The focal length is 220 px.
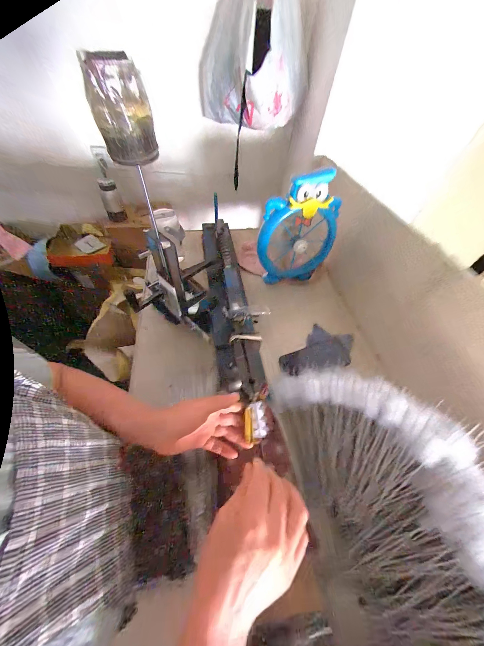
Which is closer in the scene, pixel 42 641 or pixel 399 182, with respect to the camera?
pixel 42 641

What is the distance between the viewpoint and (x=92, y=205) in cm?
105.7

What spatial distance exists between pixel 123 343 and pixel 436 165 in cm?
167.7

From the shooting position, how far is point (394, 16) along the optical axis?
601 mm

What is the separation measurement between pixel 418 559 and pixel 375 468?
106mm

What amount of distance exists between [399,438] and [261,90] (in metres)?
0.920

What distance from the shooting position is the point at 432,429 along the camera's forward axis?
31.2 cm

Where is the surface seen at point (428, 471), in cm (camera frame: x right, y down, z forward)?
(26.8, 21.4, 31.9)

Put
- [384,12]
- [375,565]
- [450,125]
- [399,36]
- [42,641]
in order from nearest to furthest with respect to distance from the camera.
[42,641] < [375,565] < [384,12] < [399,36] < [450,125]

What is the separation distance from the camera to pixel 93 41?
0.242 meters

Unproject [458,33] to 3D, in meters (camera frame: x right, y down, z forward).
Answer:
(0.692, -0.924, 0.709)

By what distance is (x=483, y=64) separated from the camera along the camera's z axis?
814 millimetres

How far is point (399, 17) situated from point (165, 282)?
0.972 metres

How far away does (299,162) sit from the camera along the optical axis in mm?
1182

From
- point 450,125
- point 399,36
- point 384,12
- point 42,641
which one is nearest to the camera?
point 42,641

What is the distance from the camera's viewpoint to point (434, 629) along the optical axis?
277 millimetres

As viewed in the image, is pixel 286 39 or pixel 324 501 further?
pixel 286 39

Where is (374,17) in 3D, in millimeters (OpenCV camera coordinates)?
(340, -780, 568)

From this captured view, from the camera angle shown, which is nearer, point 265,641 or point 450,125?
point 265,641

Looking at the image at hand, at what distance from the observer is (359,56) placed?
0.628 metres

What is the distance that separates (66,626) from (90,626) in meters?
0.026

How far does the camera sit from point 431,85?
2.723 feet

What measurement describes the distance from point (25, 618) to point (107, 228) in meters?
1.288
